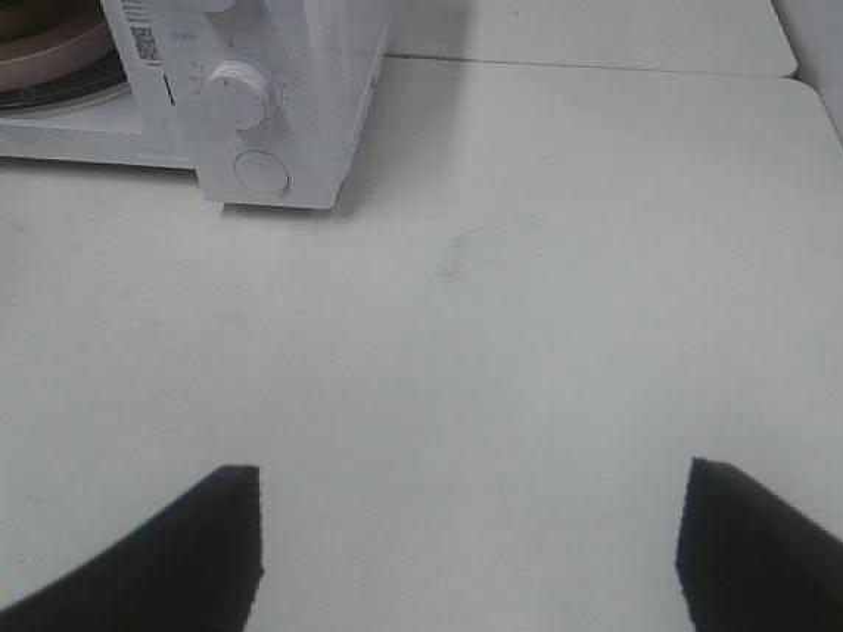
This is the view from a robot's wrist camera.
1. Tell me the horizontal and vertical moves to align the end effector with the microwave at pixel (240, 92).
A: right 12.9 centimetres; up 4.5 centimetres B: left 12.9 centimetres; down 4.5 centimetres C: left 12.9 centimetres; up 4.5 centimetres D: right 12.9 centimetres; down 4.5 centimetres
C
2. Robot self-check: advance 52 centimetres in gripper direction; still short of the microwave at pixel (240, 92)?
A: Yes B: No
B
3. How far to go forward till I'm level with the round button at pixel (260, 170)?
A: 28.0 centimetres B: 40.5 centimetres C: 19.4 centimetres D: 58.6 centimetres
B
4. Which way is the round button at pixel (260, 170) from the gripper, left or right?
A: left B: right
A
